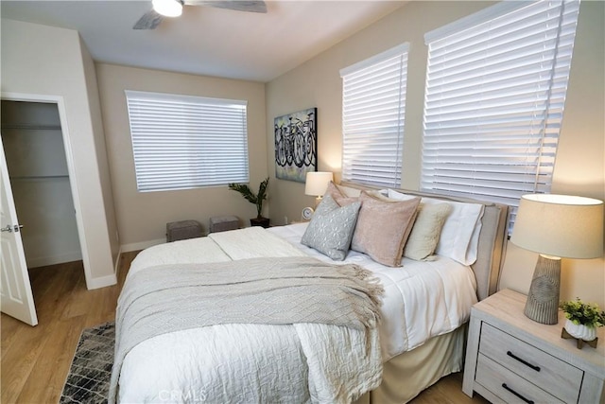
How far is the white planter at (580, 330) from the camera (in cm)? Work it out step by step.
Endpoints: (564, 326), (596, 336)
Physical size: about 14.7 cm
Size in pixels = sqrt((596 - 564)^2 + (336 - 326)^2) = 34 px
Focal length: about 270 px
Distance from the camera = focal length * physical size / size in pixels = 270 * 14.7 / 34 = 116.7 cm
